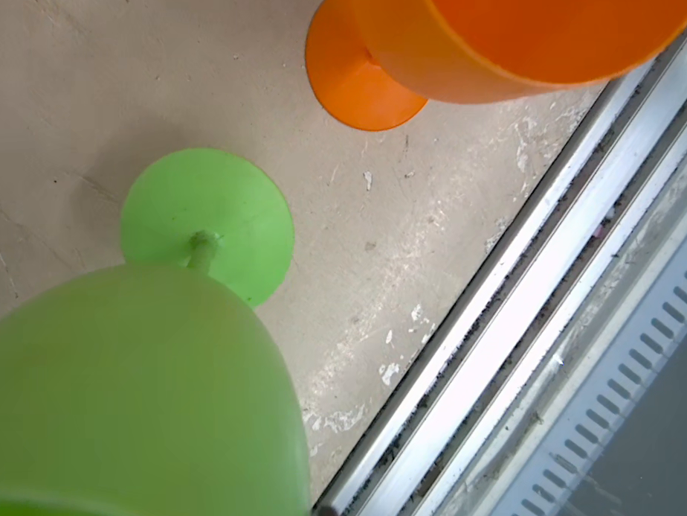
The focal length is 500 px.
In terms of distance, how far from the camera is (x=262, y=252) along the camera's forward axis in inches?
8.34

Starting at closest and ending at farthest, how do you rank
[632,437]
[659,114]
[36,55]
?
[36,55], [659,114], [632,437]

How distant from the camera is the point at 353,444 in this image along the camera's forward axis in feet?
0.993

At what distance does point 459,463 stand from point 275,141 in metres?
0.214

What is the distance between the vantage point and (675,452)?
33.9 cm

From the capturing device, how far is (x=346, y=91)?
266 mm

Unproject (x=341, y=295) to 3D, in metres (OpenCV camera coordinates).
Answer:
(-0.003, 0.020, 0.288)

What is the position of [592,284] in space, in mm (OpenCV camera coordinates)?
(149, 15, 316)

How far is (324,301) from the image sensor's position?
287mm

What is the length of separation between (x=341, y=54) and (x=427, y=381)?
7.16 inches

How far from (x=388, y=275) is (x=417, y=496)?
13.7 cm

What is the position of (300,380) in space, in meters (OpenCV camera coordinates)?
(-0.027, 0.066, 0.291)

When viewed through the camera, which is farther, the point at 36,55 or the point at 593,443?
the point at 593,443

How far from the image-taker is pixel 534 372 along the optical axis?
31.7 centimetres

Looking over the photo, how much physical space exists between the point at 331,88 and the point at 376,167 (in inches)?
1.86

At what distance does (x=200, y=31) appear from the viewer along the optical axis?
25.4 centimetres

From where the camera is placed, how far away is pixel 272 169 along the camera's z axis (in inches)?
10.67

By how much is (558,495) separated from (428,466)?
0.286ft

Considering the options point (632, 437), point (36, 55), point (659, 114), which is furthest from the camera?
point (632, 437)

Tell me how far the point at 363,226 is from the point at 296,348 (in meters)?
0.076

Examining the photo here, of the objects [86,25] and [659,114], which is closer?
[86,25]

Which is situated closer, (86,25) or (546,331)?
(86,25)

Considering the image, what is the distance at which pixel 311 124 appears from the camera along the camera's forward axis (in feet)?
0.891
